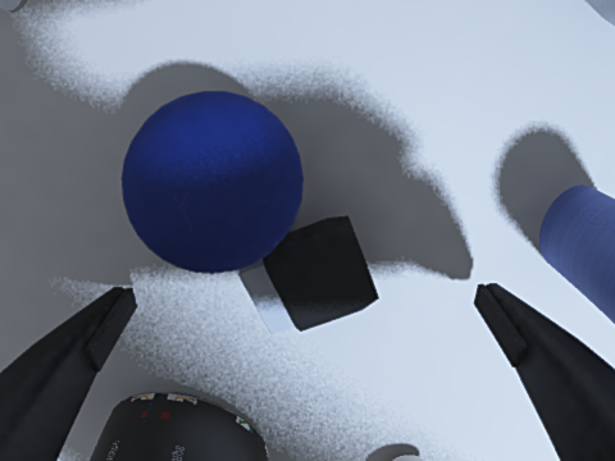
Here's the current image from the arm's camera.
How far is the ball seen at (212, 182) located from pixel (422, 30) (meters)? 0.074 m or so.
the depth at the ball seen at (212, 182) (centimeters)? Looks like 7.0 cm.
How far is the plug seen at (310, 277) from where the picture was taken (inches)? Close to 4.2 in.
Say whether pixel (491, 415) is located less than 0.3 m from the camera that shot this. yep
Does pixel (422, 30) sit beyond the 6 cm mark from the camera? yep
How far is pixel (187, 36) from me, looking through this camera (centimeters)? Estimated at 9.6 cm.
